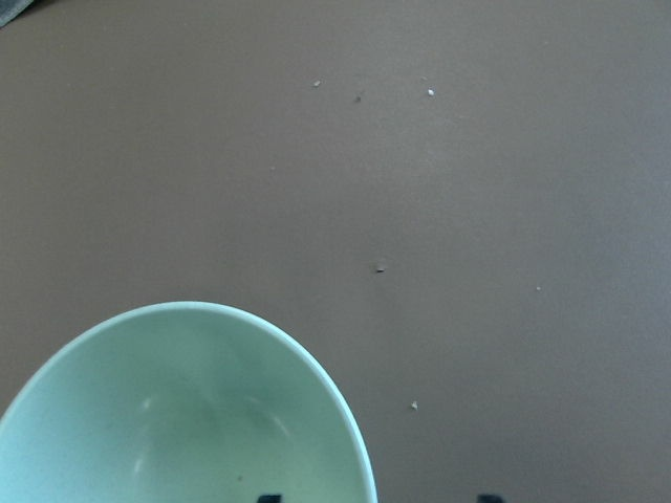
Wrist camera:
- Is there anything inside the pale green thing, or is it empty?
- The part of it that can be seen looks empty.
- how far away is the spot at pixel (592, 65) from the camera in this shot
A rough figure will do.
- 233 mm.
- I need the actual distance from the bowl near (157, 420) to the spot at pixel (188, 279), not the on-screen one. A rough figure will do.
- 65 mm.
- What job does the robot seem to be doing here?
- It isn't clear, but the gripper is over a table by a pale green bowl, so it may be about to handle it.
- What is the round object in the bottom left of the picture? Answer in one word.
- Bowl
